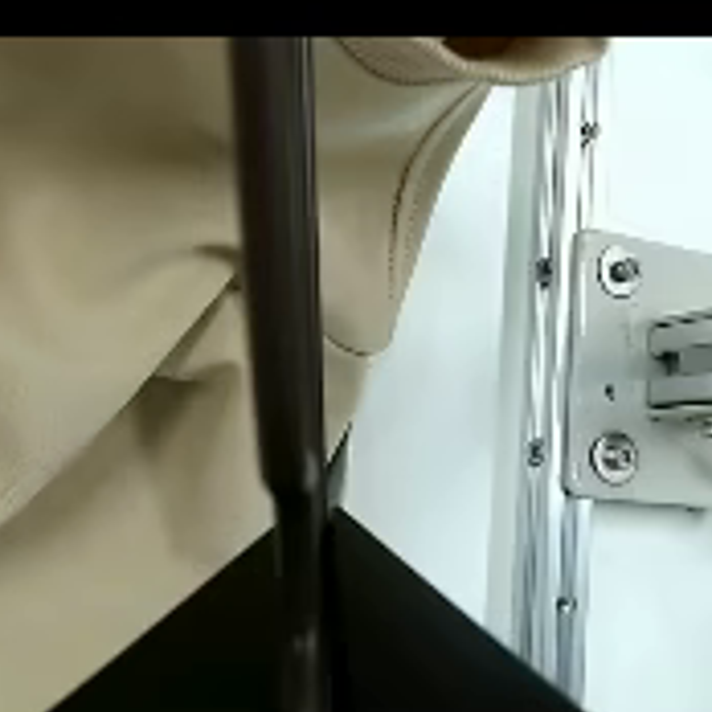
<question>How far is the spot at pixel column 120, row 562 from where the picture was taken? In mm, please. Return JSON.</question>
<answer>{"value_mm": 296}</answer>
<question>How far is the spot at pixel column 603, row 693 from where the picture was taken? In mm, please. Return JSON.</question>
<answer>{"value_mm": 376}</answer>
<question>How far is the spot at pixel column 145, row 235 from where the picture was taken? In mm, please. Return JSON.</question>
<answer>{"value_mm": 268}</answer>
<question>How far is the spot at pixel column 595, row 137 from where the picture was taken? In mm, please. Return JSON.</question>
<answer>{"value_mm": 394}</answer>
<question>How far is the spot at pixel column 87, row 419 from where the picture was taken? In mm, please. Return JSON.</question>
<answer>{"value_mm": 266}</answer>
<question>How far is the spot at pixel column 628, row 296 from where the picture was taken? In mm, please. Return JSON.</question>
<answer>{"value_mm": 376}</answer>
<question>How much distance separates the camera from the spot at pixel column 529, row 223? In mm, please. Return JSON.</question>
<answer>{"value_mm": 381}</answer>
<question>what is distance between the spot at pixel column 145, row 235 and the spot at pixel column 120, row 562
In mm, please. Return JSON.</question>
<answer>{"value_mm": 102}</answer>
